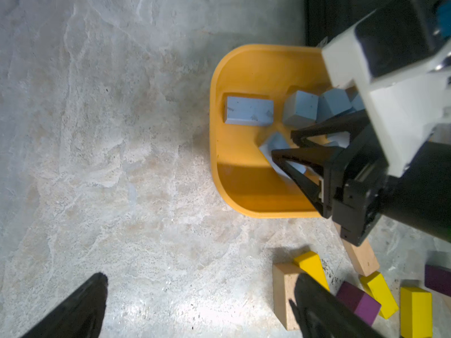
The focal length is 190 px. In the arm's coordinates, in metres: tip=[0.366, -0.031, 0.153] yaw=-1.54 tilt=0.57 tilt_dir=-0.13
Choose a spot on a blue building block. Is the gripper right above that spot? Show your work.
Blue building block: at (302, 102)
Where the gripper would land: (189, 226)
Gap right in the picture ≈ 0.137 m
Gap up in the picture ≈ 0.140 m
Picture right, in the arm's axes = (cos(yaw), sin(yaw)) = (cos(-1.54), sin(-1.54)) = (0.031, -1.000)
Picture up, in the arm's axes = (-sin(yaw), cos(yaw)) = (1.000, 0.031)
Move = gap right × picture right + gap up × picture up = 0.137 × (0.031, -1.000) + 0.140 × (1.000, 0.031) = (0.144, -0.133) m
Goal = tip + move = (0.366, -0.031) + (0.144, -0.133) = (0.510, -0.164) m
Length of the move = √(0.144² + (-0.133)²) = 0.196 m
Lined up (within 0.02 m)? 0.196 ≥ 0.02, so no
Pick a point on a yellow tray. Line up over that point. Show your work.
Yellow tray: at (261, 71)
Where the gripper would land: (189, 226)
Gap right in the picture ≈ 0.083 m
Gap up in the picture ≈ 0.173 m
Picture right, in the arm's axes = (cos(yaw), sin(yaw)) = (cos(-1.54), sin(-1.54)) = (0.031, -1.000)
Picture up, in the arm's axes = (-sin(yaw), cos(yaw)) = (1.000, 0.031)
Move = gap right × picture right + gap up × picture up = 0.083 × (0.031, -1.000) + 0.173 × (1.000, 0.031) = (0.176, -0.078) m
Goal = tip + move = (0.366, -0.031) + (0.176, -0.078) = (0.542, -0.109) m
Length of the move = √(0.176² + (-0.078)²) = 0.193 m
Already lined up (within 0.02 m)? 0.193 ≥ 0.02, so no
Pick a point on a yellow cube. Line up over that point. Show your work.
Yellow cube: at (417, 315)
Where the gripper would land: (189, 226)
Gap right in the picture ≈ 0.300 m
Gap up in the picture ≈ -0.114 m
Picture right, in the arm's axes = (cos(yaw), sin(yaw)) = (cos(-1.54), sin(-1.54)) = (0.031, -1.000)
Picture up, in the arm's axes = (-sin(yaw), cos(yaw)) = (1.000, 0.031)
Move = gap right × picture right + gap up × picture up = 0.300 × (0.031, -1.000) + (-0.114) × (1.000, 0.031) = (-0.105, -0.304) m
Goal = tip + move = (0.366, -0.031) + (-0.105, -0.304) = (0.261, -0.335) m
Length of the move = √((-0.105)² + (-0.304)²) = 0.322 m
Already lined up (within 0.02 m)? 0.322 ≥ 0.02, so no
